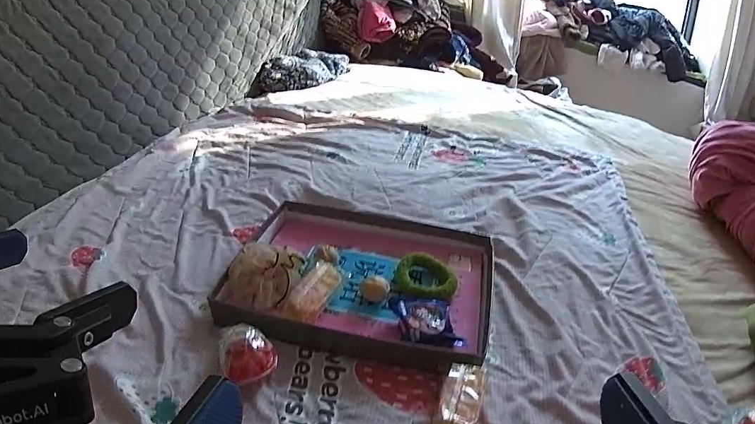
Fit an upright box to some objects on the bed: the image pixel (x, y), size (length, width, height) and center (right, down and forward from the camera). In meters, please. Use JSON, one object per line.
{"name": "yellow wrapped snack", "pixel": [306, 302], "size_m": [0.084, 0.037, 0.021], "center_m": [-0.070, 0.091, 0.480]}

